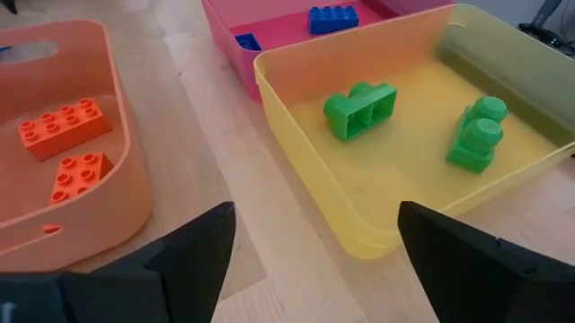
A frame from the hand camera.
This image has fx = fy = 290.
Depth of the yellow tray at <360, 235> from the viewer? 0.164 m
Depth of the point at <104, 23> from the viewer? 0.406 m
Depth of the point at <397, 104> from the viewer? 0.307 m
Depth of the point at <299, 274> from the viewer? 0.202 m
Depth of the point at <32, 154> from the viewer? 0.245 m
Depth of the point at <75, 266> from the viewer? 0.203 m
